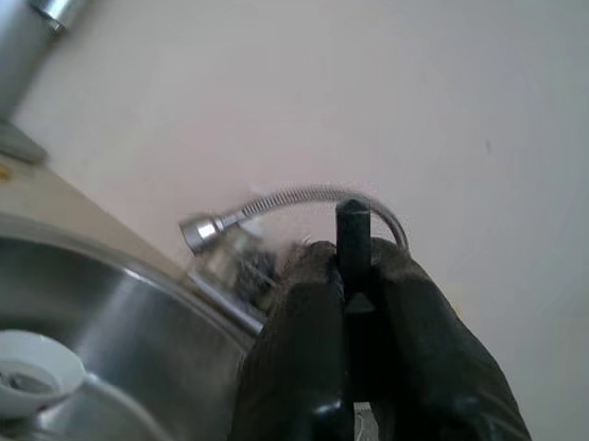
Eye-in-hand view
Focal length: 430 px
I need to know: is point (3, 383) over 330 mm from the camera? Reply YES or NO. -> YES
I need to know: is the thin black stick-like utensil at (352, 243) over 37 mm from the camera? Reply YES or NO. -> YES
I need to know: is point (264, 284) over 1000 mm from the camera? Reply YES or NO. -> NO
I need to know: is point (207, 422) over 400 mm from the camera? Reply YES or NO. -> YES
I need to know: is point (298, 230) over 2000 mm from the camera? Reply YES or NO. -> NO
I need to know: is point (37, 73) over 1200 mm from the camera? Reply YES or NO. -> NO
